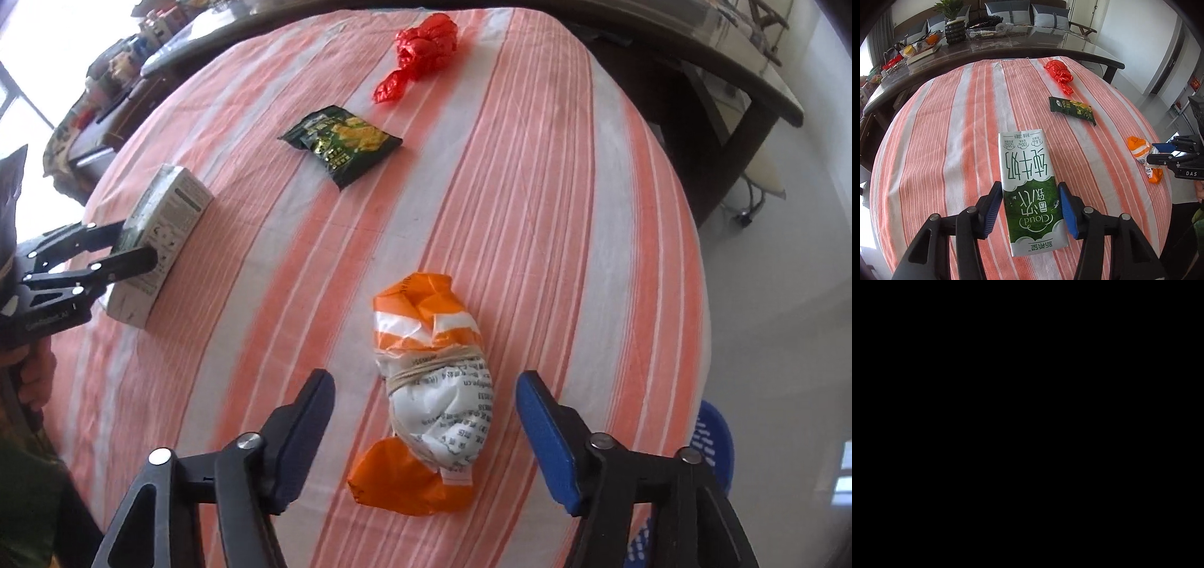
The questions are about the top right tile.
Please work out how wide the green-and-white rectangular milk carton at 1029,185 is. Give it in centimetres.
Roughly 4.5 cm.

